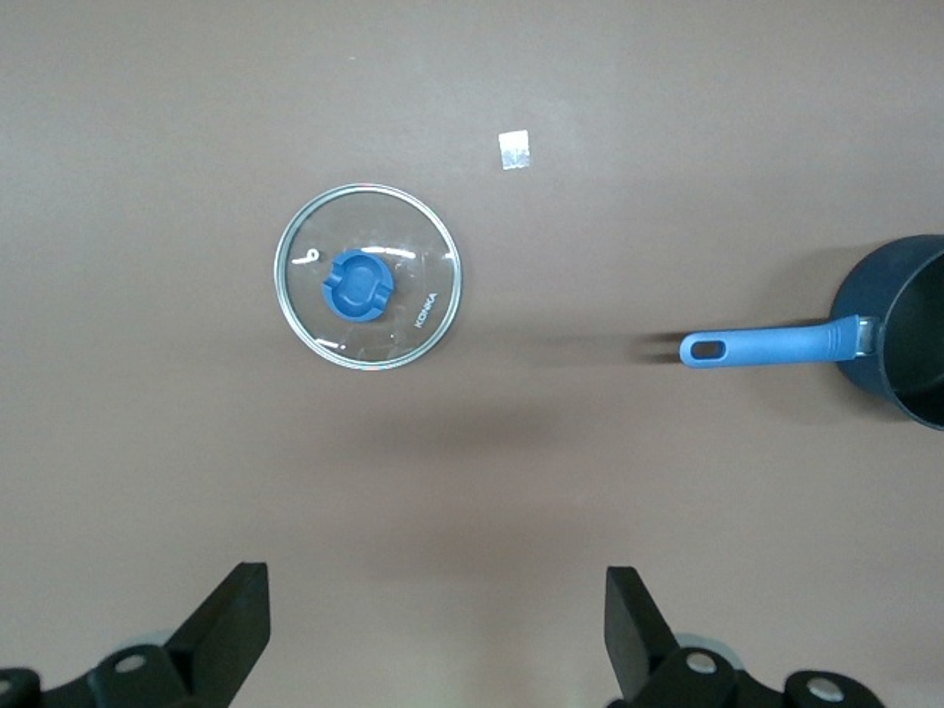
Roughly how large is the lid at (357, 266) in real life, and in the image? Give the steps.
Real span ≈ 16.9 cm
Endpoints: (301, 210), (434, 342)
Span in pixels = √((434 - 301)² + (342 - 210)²) = 187 px
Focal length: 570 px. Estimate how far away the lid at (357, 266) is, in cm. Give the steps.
Depth = focal length × real span / span in pixels = 570 × 16.9 / 187 = 51.5 cm
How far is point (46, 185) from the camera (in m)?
0.51
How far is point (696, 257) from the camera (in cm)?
53.1
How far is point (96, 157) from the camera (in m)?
0.51
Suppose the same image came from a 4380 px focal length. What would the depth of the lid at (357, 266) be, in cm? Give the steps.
Depth = focal length × real span / span in pixels = 4380 × 16.9 / 187 = 395.8 cm
